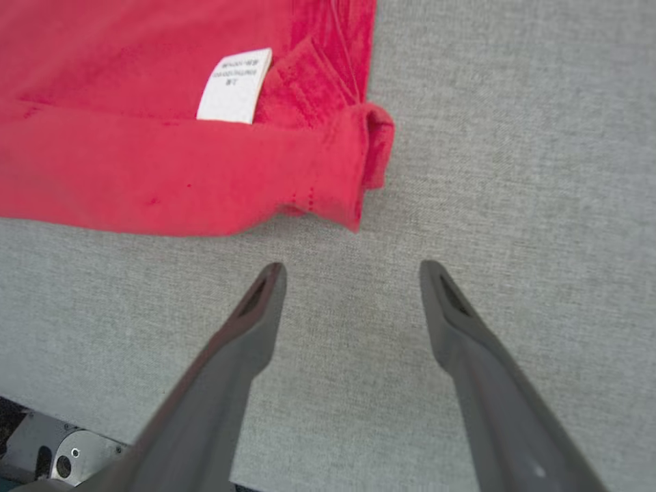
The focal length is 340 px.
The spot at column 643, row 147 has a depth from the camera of 12.1 centimeters.
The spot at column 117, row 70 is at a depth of 15.5 centimeters.
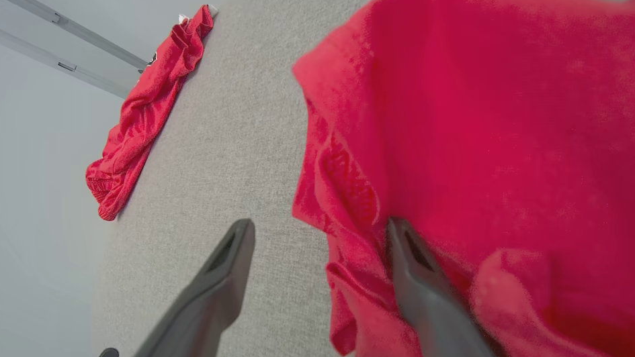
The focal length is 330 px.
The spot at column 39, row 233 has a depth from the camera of 71.6 centimeters.
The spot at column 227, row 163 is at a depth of 26.0 centimeters.
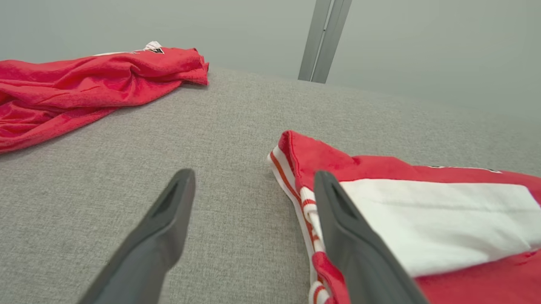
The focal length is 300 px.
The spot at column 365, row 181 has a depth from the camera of 20.3 centimeters.
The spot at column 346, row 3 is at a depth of 66.6 centimeters.
